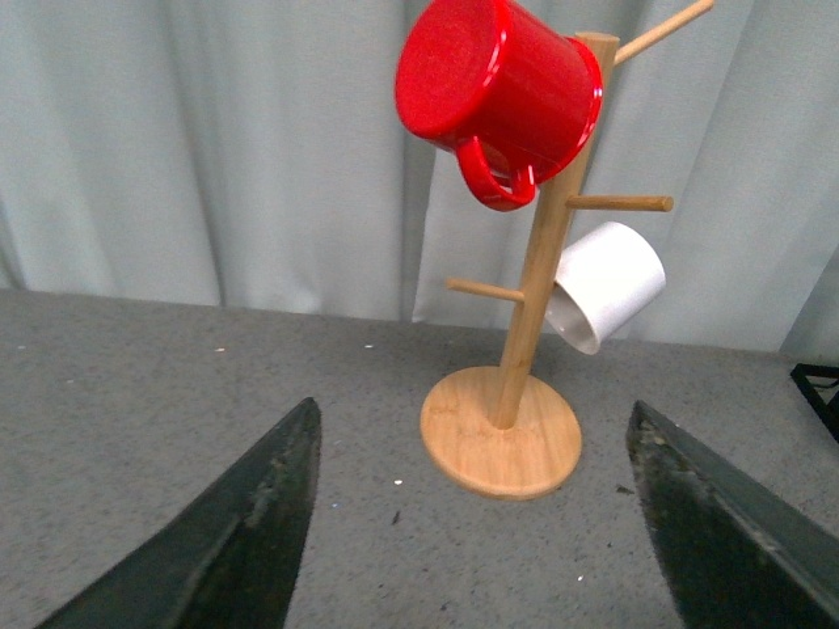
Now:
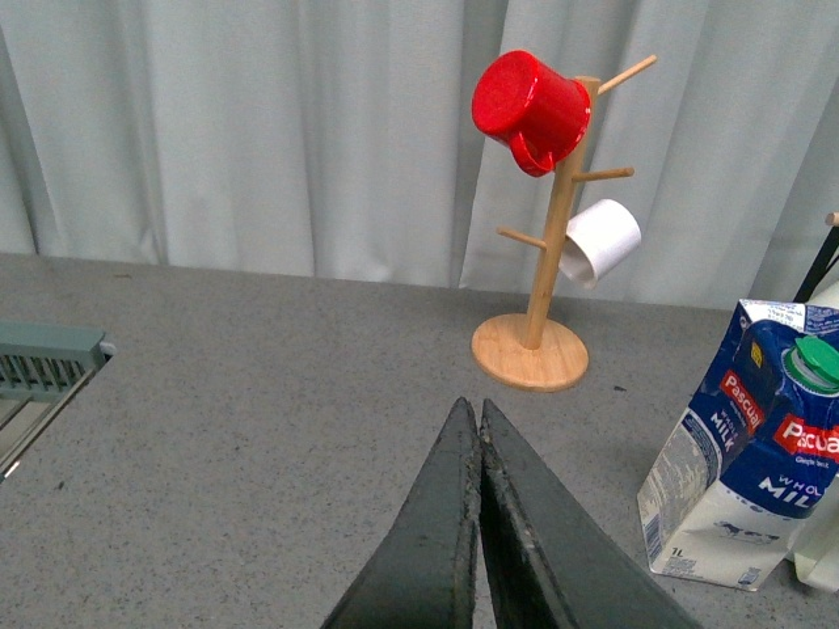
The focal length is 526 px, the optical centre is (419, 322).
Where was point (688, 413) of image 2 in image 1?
out of view
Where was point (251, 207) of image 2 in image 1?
[121, 216]
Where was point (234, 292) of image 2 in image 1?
[103, 333]
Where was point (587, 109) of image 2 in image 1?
[597, 90]
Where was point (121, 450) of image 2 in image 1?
out of view
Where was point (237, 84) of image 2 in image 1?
[72, 38]
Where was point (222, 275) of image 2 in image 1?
[93, 305]
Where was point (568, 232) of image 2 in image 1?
[558, 277]
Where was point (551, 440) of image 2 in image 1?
[525, 594]
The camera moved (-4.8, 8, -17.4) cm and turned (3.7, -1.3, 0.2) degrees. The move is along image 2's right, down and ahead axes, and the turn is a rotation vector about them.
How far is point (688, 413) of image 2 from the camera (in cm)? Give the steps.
Match in image 1: out of view, so can't triangulate
Estimated depth ≈ 36.9 cm
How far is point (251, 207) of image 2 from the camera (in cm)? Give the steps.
Match in image 1: (121, 216)
Lens distortion: small
With the camera's turn undone = (121, 216) rotated by (-3.7, 1.3, -0.2) degrees = (139, 253)
Disparity in x = 139 - 251 = -112 px
Pixels from centre = 139 - 419 = -280 px
Depth = (focal length * move right - pixels from centre * move ahead) / disparity = (526 * (-4.8) - (-280) * (-17.4)) / (-112) = (-2524.8 - 4872) / (-112) = -7396.8 / (-112) = 66.0 cm
